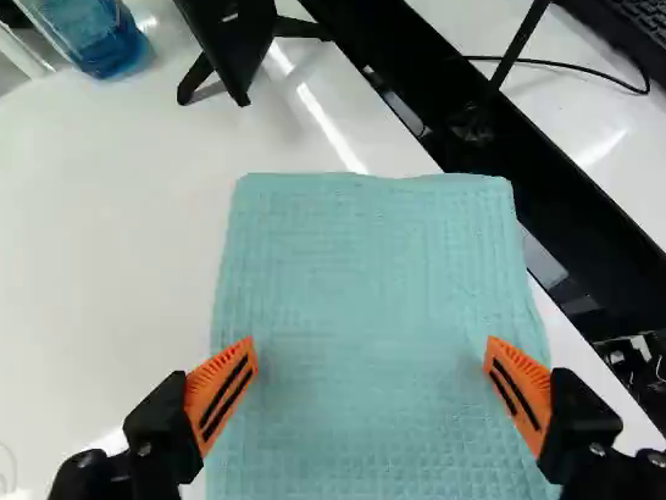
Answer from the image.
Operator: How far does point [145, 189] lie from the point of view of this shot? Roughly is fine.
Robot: roughly 0.26 metres
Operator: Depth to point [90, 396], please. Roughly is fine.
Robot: roughly 0.20 metres
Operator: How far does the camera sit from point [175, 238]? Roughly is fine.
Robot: roughly 0.24 metres
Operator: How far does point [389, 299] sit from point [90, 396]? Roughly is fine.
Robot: roughly 0.21 metres
